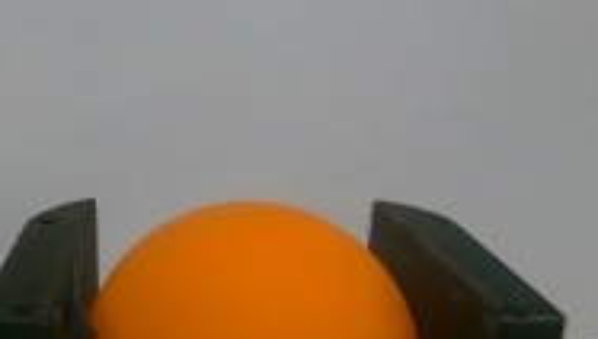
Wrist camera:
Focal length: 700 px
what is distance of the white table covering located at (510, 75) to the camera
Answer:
Somewhere near 34.3 cm.
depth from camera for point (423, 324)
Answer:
Depth: 9.3 cm.
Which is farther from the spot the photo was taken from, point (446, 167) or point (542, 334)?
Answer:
Point (446, 167) sits farther back.
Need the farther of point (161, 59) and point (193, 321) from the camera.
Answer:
The farther one is point (161, 59).
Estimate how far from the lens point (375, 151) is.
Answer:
It's about 30.2 cm away.
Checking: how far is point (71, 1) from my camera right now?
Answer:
I'd estimate 29.2 cm.
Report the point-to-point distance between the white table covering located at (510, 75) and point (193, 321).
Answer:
28.8 cm or so.
